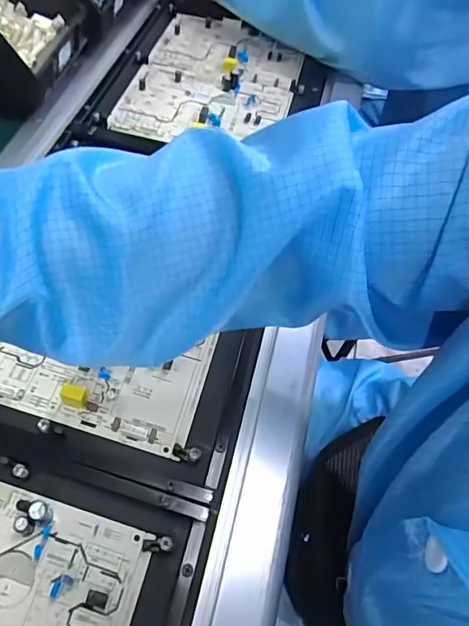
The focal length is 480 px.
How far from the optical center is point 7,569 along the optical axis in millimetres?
290

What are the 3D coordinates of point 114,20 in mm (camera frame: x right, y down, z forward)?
(-150, -361, 574)

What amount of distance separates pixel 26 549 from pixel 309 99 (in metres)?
0.562

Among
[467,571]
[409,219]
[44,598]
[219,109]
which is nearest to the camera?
[467,571]

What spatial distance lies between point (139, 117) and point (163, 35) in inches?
7.69

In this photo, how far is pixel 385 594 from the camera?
0.906 ft

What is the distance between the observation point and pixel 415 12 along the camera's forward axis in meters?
0.535

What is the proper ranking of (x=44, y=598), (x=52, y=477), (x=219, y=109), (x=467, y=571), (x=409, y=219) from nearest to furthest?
(x=467, y=571) → (x=409, y=219) → (x=44, y=598) → (x=52, y=477) → (x=219, y=109)

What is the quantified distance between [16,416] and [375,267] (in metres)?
0.270

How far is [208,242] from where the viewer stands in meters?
0.258

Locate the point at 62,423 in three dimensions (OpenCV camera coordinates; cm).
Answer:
(-12.9, 8.2, 34.7)

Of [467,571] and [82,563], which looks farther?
[82,563]

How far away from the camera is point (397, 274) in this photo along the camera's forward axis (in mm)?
256

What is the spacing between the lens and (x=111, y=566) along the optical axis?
11.86 inches

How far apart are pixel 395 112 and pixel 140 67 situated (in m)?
0.338

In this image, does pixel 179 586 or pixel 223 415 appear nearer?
pixel 179 586

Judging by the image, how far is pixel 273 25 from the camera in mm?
625

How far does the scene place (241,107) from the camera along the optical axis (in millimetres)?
579

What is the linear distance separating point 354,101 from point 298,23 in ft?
0.390

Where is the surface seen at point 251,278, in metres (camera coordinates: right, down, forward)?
(0.007, -0.018, 0.248)

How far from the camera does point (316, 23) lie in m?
0.572

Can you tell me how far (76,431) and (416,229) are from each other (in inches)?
10.33
